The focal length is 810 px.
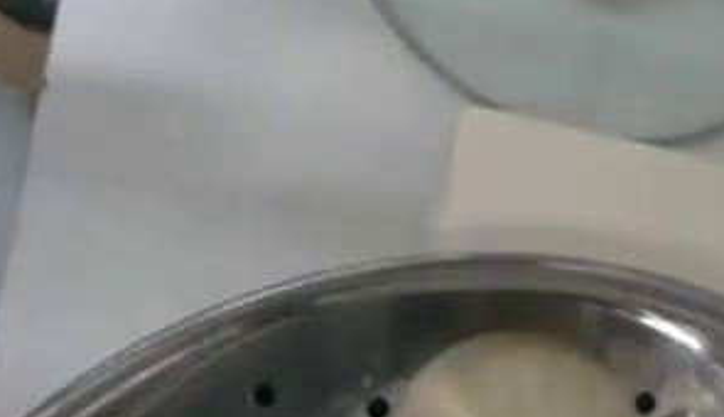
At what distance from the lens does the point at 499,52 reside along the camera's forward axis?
1.288 ft

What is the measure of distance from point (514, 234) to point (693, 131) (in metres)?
0.241

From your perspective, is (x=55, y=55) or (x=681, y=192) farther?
(x=55, y=55)

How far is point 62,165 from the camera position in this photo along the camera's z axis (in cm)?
40.7

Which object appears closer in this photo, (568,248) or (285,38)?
(568,248)

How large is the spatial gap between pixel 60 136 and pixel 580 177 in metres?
0.293

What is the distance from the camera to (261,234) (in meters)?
0.397

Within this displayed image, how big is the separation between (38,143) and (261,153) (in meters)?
0.102

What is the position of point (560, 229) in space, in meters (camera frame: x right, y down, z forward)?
(0.046, 0.005, 0.181)

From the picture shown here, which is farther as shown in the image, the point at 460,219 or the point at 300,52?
the point at 300,52

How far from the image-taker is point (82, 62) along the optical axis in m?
0.412

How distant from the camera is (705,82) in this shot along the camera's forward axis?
382 mm

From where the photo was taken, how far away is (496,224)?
0.182m

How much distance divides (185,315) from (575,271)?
0.829 feet

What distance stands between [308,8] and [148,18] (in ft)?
0.243

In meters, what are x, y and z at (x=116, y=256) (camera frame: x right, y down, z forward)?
(-0.112, 0.023, 0.401)

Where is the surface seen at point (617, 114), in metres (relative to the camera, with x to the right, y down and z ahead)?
(0.124, -0.046, 0.385)

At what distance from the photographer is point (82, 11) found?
41.5cm

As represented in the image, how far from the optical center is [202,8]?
411 mm

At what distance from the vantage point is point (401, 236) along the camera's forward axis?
15.27 inches

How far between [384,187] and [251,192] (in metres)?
0.062
